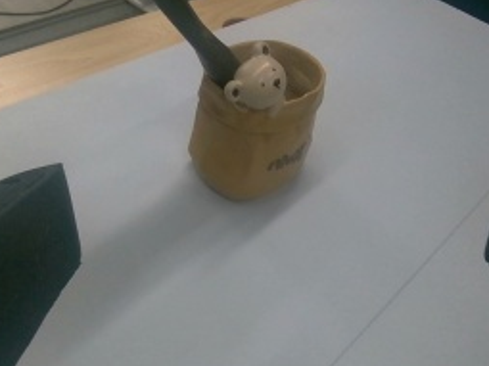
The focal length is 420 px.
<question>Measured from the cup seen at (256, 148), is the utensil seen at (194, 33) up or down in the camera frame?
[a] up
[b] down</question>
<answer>a</answer>
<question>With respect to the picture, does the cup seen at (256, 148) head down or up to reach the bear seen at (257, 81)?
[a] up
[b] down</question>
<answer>a</answer>
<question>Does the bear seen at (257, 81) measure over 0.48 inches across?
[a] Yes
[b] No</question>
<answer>a</answer>
